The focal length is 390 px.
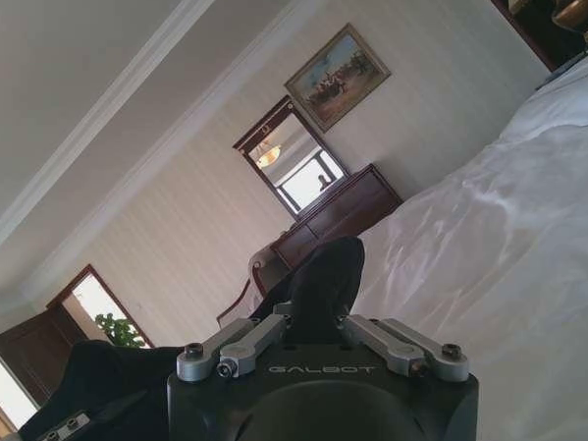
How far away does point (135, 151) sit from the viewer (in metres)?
3.765

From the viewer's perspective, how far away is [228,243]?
13.268 ft

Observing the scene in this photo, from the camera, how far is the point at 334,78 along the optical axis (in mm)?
3542

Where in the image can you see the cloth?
[324,279]

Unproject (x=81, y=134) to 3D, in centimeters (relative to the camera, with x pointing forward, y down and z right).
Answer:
(305.7, -69.4, -170.3)

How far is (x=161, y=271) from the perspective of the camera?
426.9cm

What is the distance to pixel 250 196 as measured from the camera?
3.909 meters

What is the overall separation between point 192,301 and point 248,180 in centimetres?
149.6

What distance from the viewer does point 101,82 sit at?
281.7 centimetres

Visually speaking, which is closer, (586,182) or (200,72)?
(586,182)

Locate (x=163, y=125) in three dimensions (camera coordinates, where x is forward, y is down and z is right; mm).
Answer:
(3714, -922, -1266)

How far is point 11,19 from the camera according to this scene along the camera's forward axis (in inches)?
77.52

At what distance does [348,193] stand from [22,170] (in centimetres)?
262.0

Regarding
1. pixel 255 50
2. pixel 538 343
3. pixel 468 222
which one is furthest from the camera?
pixel 255 50

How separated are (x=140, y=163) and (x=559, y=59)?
12.625ft

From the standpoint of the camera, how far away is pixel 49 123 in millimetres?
2787

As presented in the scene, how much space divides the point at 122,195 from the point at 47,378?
213.4 cm

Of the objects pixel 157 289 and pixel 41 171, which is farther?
pixel 157 289
